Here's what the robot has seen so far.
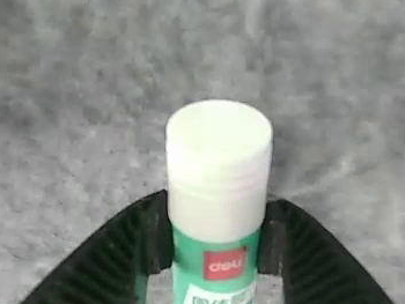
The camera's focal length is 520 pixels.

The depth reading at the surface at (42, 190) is 18.0 cm.
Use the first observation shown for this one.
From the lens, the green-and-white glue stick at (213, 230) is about 11.9 cm away.
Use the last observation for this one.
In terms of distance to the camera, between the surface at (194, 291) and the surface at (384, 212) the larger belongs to the surface at (384, 212).
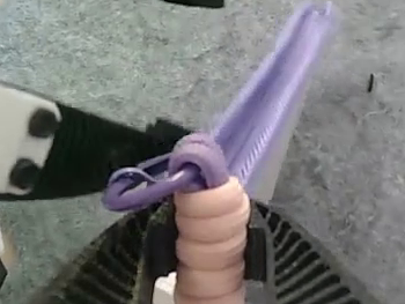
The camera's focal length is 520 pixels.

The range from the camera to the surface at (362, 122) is 37.5 cm.
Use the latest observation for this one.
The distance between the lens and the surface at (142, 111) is 36.6 cm.
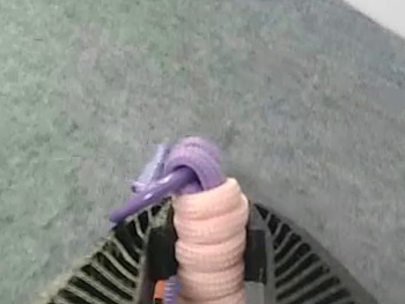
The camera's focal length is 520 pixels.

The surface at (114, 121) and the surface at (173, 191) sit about 31.6 cm from each other.
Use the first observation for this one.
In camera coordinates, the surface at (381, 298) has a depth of 9.6 cm.
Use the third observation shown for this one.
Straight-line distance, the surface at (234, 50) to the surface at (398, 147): 16.8 cm.
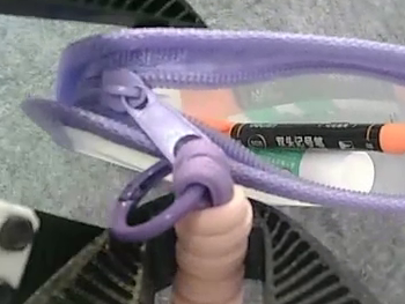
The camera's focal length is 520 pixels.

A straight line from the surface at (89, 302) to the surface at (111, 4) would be 8.1 cm long.
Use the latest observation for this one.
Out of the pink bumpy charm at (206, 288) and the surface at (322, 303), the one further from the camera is the pink bumpy charm at (206, 288).
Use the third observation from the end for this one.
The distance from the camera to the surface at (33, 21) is 37.7 cm.
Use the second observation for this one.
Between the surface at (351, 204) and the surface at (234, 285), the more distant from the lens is the surface at (351, 204).
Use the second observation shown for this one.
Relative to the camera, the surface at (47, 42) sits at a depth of 37.4 cm.
